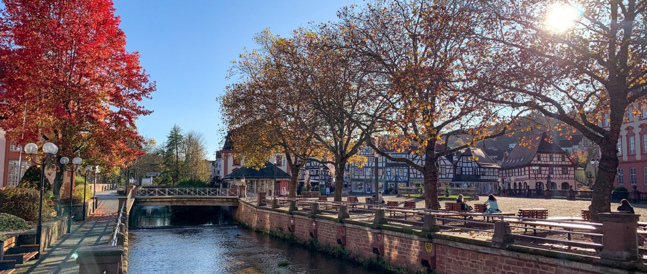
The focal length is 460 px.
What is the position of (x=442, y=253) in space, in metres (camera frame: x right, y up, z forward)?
(3.83, -3.74, 14.66)

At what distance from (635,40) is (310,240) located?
17.0 m

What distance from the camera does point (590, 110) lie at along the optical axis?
1764cm

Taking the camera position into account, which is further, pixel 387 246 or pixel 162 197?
pixel 162 197

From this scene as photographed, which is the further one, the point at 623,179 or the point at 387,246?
the point at 623,179

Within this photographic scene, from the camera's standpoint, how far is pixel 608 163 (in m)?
13.3

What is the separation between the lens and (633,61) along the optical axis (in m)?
13.1

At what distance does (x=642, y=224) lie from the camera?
977 cm

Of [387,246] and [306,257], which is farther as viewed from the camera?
[306,257]

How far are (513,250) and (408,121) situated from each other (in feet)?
21.6

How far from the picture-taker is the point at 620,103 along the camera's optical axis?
13320 millimetres

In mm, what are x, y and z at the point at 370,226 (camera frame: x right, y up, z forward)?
(1925, -3659, 18750)

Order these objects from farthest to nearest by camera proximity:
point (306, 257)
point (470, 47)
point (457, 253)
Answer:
point (306, 257), point (470, 47), point (457, 253)

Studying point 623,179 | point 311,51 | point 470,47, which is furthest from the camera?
point 623,179

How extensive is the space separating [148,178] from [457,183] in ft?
166

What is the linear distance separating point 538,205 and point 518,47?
78.9 feet

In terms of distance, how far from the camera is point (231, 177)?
53906 mm

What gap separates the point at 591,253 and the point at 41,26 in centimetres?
2370

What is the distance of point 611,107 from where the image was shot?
13.6 metres

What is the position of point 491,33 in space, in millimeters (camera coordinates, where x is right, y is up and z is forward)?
(5716, 3545, 15578)

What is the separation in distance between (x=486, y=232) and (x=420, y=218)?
228 inches

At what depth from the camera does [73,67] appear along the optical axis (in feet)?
75.0

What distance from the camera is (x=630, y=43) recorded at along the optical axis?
12.9 meters
